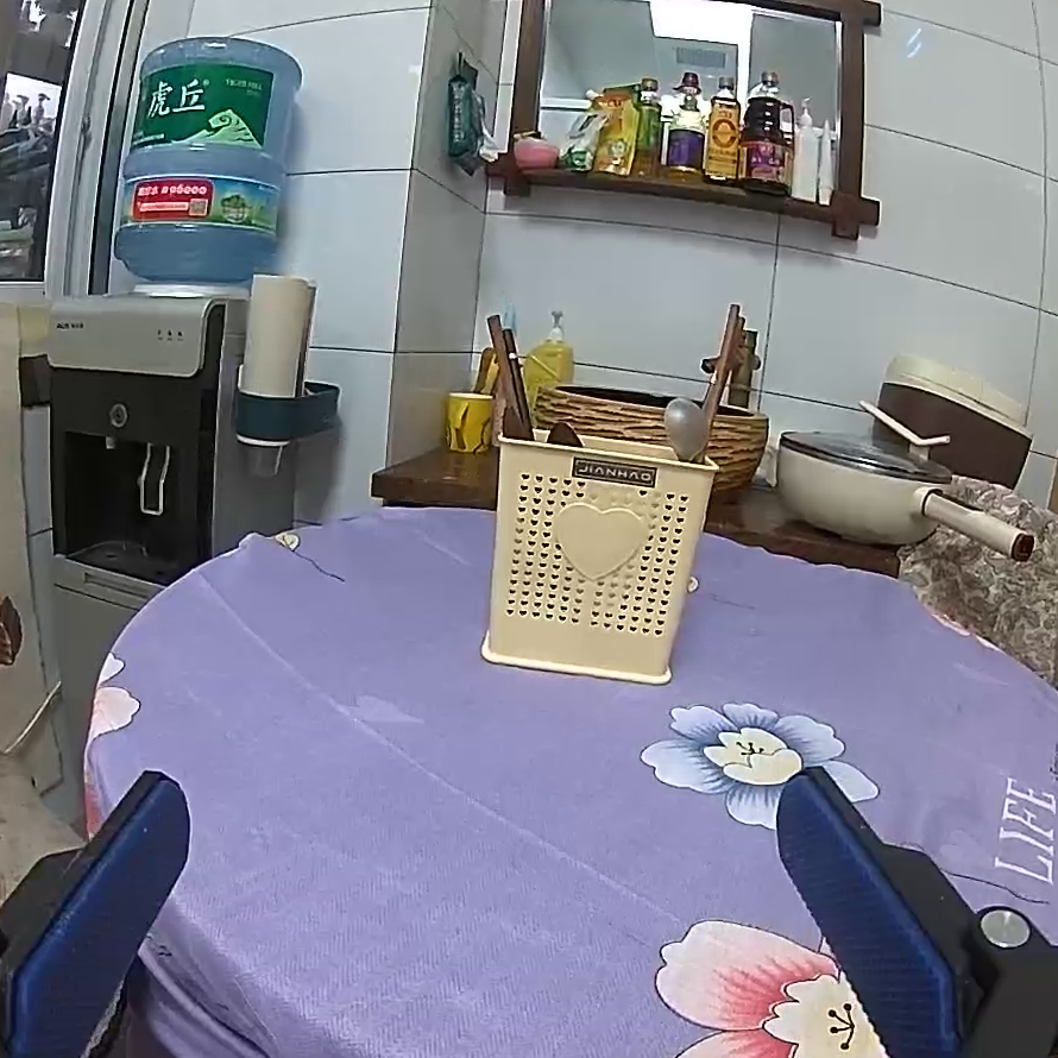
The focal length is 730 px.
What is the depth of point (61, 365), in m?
0.943
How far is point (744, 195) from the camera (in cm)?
116.6
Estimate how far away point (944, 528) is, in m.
0.903
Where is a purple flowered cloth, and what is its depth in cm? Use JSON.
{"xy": [483, 925], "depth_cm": 26.6}
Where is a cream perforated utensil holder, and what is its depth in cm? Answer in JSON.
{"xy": [596, 533], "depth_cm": 46.6}
